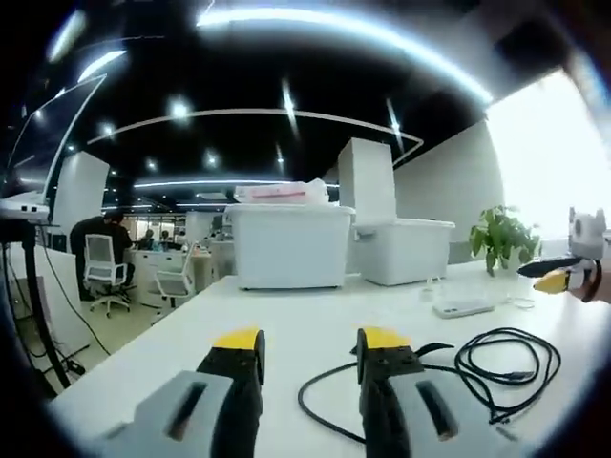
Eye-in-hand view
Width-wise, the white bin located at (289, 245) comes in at 37.0 cm.
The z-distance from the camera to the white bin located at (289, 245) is 63.9 cm.
